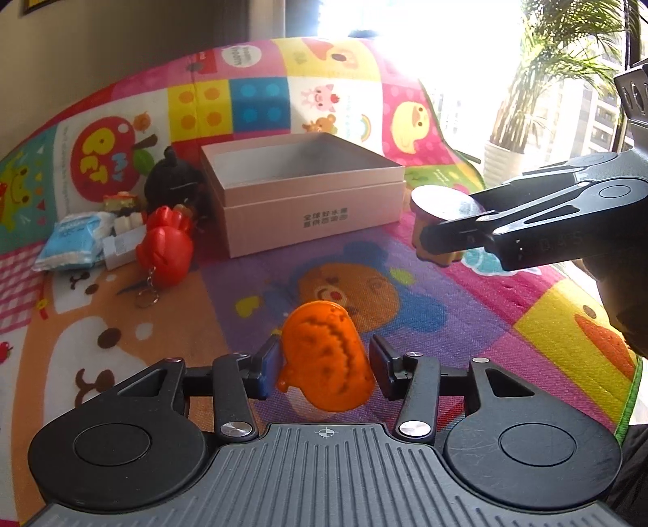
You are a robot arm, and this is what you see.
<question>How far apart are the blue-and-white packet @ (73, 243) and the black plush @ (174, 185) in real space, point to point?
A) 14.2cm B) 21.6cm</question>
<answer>A</answer>
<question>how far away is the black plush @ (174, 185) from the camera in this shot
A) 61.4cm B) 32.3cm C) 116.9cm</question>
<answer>B</answer>
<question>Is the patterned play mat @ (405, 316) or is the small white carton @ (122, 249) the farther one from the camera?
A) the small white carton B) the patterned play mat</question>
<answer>A</answer>
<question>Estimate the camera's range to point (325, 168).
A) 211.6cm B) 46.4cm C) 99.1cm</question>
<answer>B</answer>
